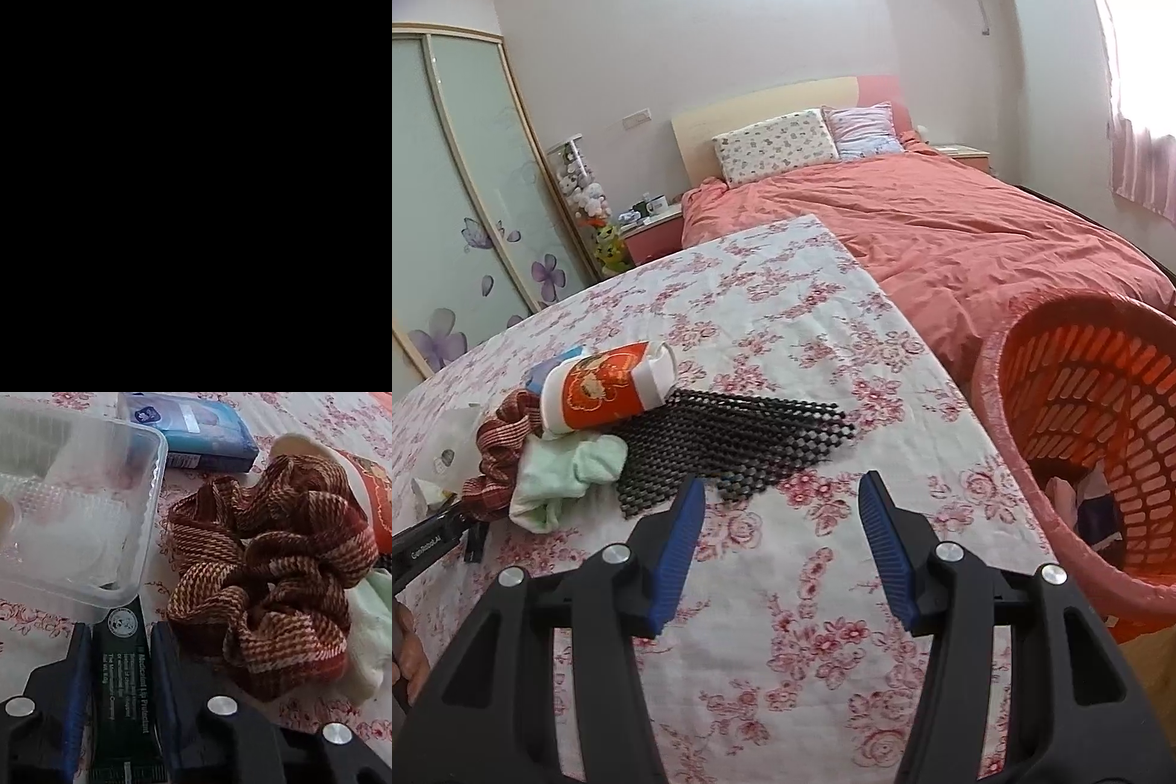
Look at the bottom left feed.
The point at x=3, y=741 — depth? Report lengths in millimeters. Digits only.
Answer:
63
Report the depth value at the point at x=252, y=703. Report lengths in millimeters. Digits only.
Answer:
134
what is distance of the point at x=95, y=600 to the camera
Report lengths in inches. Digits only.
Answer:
4.9
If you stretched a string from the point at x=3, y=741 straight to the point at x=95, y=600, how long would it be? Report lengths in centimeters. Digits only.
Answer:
6.8
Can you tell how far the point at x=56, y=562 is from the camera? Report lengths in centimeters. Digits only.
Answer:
14.2
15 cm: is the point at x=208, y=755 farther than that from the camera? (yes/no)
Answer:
no
